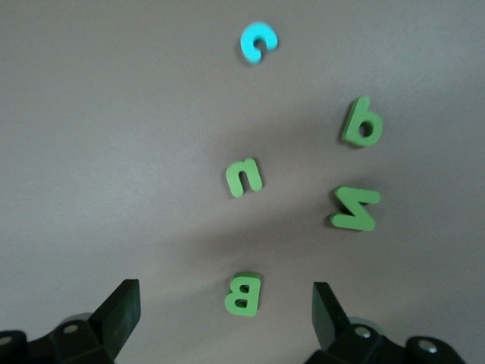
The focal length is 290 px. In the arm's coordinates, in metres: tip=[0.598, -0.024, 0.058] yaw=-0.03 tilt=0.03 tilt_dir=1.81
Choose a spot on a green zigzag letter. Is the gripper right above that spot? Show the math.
Green zigzag letter: pixel (352, 197)
Spot straight below the gripper: (232, 261)
Error right in the picture ≈ 0.089 m
Error up in the picture ≈ 0.049 m
Picture right, in the arm's axes = (cos(yaw), sin(yaw)) = (cos(-0.03), sin(-0.03)) = (1.000, -0.030)
Picture up, in the arm's axes = (-sin(yaw), cos(yaw)) = (0.030, 1.000)
Move = error right × picture right + error up × picture up = 0.089 × (1.000, -0.030) + 0.049 × (0.030, 1.000) = (0.090, 0.046) m
Goal = tip + move = (0.598, -0.024) + (0.090, 0.046) = (0.688, 0.022) m
Distance to move = √(0.090² + 0.046²) = 0.101 m
Lined up (within 0.02 m)? 0.101 ≥ 0.02, so no
